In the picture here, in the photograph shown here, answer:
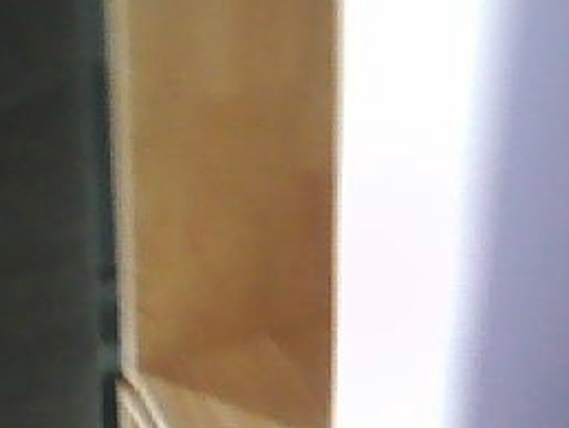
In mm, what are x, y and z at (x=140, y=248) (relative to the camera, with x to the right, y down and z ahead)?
(-75, 18, 573)

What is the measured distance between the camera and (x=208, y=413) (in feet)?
1.902

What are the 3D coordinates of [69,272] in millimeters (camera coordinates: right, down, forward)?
(-202, 56, 1036)

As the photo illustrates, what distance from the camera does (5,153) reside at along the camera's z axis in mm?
971

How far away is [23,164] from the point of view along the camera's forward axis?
98.1cm

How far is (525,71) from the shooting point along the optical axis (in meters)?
0.048

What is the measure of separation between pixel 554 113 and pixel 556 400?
1.6cm

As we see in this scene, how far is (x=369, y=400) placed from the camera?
6.5 centimetres

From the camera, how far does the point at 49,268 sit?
102.5 centimetres

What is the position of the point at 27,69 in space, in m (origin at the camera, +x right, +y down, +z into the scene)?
(-0.219, -0.123, 0.955)

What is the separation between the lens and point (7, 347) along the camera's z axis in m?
1.033

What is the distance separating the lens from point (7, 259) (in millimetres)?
1004

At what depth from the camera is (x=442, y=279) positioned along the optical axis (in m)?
0.054
